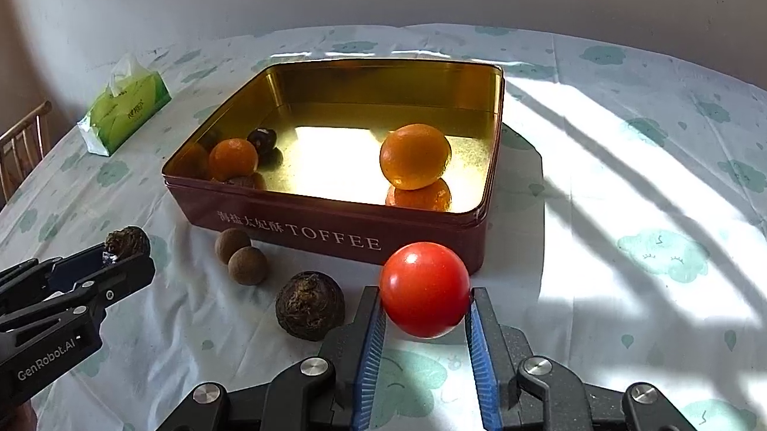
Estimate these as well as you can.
Sorting objects by depth in ascending order, with depth measured from the camera, which comes last, the red cherry tomato at column 424, row 279 or the orange at column 414, row 152?
[A] the orange
[B] the red cherry tomato
A

Which of the small dark fruit at column 310, row 303 or the orange at column 414, row 152 leaves more empty space between itself and the bottom of the image?
[A] the orange
[B] the small dark fruit
A

If a depth cutoff kept only the closer of the red cherry tomato at column 424, row 279 and the small dark fruit at column 310, row 303, would the red cherry tomato at column 424, row 279 be kept?
[A] yes
[B] no
A

